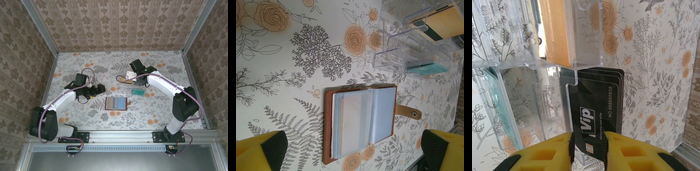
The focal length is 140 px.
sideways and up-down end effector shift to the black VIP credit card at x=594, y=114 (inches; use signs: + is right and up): [0.2, 0.1]
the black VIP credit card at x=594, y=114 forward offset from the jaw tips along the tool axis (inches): 1.0
